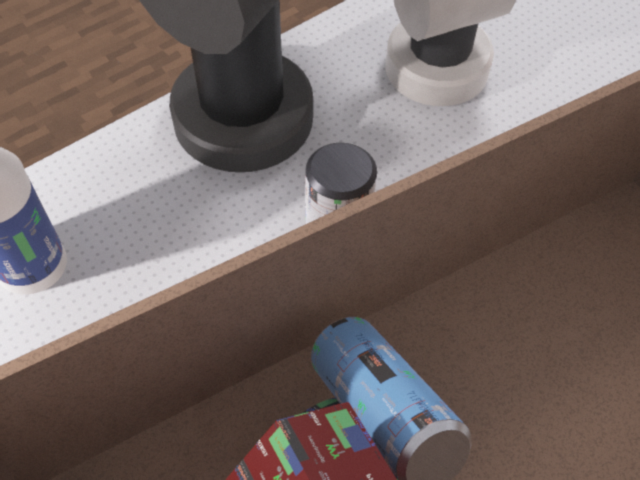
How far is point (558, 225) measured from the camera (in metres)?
0.71

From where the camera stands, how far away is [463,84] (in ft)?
2.50

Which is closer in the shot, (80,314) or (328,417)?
(328,417)

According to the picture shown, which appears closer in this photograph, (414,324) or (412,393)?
(412,393)

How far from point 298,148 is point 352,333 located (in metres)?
0.25

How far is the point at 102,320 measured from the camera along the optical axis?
466mm

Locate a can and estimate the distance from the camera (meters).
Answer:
[391, 402], 0.486 meters

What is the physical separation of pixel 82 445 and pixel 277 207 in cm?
26.9

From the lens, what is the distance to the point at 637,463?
0.59 metres

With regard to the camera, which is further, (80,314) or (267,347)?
(80,314)

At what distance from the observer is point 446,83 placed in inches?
29.85

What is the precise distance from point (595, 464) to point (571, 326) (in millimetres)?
115

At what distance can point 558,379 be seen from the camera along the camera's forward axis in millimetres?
627

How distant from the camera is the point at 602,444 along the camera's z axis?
0.60m

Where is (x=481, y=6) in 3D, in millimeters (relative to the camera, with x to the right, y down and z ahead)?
(144, -208, 700)

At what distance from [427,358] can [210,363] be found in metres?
0.18

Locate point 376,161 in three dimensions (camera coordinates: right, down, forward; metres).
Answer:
(0.054, -0.075, 0.748)

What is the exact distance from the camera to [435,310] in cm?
66.0
